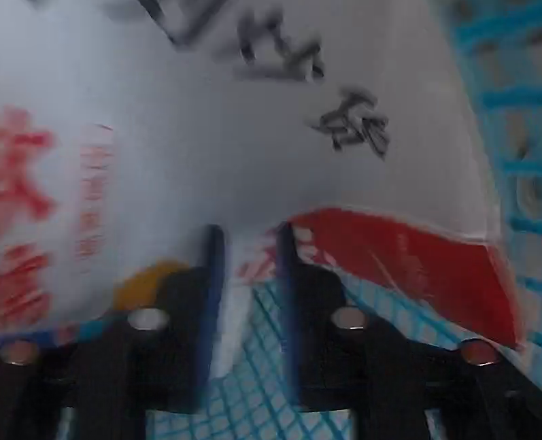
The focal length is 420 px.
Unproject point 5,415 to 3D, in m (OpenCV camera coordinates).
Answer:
(-0.043, 0.035, 0.054)

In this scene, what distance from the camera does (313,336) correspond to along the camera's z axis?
0.08 meters

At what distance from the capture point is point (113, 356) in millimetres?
65

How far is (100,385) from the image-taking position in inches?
2.33

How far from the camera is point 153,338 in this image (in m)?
0.07

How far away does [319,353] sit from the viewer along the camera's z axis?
0.238 feet

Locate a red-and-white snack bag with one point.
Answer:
[177, 31]

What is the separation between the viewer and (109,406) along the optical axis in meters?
0.06

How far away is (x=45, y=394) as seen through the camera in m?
0.07

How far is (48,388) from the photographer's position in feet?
0.22
